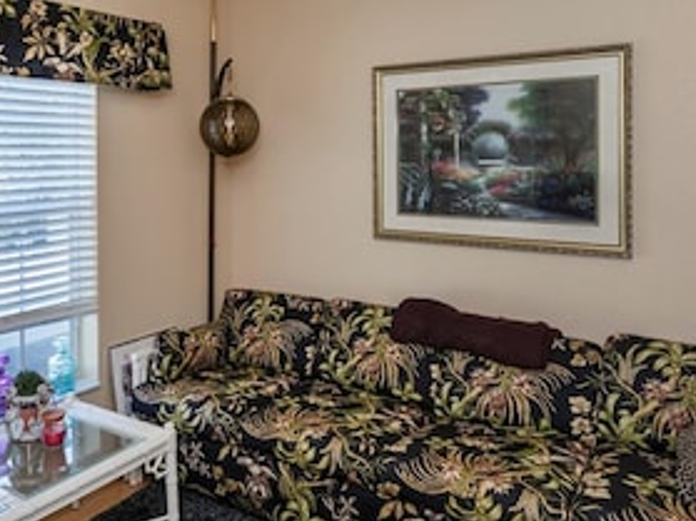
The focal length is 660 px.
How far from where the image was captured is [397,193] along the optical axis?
3.38 meters

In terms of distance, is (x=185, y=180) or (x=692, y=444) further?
(x=185, y=180)

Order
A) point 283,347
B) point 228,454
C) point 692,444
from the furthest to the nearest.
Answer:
point 283,347
point 228,454
point 692,444

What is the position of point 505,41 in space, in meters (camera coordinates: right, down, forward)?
(0.69, -1.01, 3.05)

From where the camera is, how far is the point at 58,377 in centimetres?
294

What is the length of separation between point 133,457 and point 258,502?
2.05 feet

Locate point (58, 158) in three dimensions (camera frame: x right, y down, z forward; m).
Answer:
(-1.33, -0.47, 2.83)

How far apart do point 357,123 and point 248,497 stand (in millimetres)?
1846

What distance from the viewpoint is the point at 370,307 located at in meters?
3.34

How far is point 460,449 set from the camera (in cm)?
259

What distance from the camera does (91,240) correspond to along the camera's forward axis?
9.91ft

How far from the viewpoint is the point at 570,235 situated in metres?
3.05

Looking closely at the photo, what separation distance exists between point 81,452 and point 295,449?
0.81 metres

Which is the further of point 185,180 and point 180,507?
point 185,180

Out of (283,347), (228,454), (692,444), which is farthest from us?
(283,347)

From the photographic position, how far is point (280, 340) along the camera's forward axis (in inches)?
131

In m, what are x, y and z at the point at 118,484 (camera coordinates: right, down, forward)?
(-1.07, 1.01, 3.06)

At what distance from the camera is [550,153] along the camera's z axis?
119 inches

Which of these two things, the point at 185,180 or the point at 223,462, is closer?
the point at 223,462

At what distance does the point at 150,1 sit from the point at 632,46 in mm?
2214

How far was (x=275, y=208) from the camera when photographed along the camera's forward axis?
374 centimetres

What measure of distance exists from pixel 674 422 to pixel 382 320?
3.87 feet

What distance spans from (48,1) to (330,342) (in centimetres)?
202
